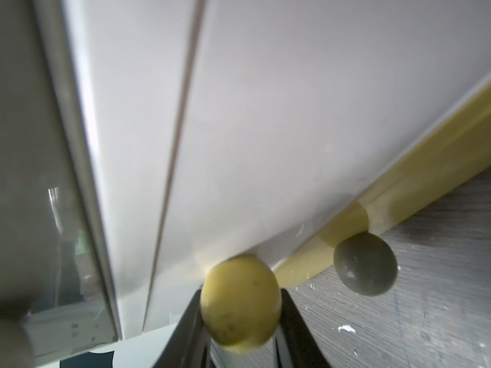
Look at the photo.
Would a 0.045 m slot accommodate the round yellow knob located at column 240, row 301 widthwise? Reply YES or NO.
YES
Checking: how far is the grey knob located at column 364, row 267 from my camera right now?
Around 10.1 cm.
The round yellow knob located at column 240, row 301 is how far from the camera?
That's 7.4 cm.
